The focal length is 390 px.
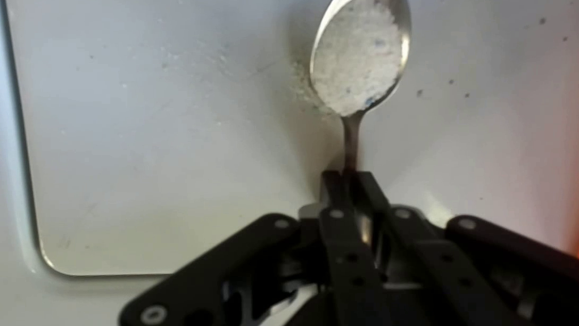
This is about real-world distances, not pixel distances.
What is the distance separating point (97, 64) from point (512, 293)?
154 millimetres

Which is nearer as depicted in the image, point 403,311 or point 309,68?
point 403,311

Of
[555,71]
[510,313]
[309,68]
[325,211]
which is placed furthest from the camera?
[555,71]

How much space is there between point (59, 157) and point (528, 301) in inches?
6.53

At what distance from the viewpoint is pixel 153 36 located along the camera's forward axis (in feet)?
0.462

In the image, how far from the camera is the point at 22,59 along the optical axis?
137mm

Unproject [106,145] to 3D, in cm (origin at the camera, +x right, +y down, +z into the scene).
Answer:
(-7.3, -0.7, 15.3)

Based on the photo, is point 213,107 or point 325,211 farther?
point 213,107

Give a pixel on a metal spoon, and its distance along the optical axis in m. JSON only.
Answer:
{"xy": [359, 47], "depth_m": 0.152}

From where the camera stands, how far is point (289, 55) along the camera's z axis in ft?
0.495

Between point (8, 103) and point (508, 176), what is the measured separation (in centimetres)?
21.8

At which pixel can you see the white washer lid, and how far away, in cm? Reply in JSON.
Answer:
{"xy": [143, 121], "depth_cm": 15.1}

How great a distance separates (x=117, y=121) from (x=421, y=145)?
129 mm

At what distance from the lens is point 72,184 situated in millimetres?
156

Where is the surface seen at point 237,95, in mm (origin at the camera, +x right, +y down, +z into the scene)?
(-21, -27, 153)

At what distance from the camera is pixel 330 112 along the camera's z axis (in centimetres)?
16.3

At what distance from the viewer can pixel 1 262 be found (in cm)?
16.3

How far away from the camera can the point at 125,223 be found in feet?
0.546

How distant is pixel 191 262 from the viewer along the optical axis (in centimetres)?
10.2
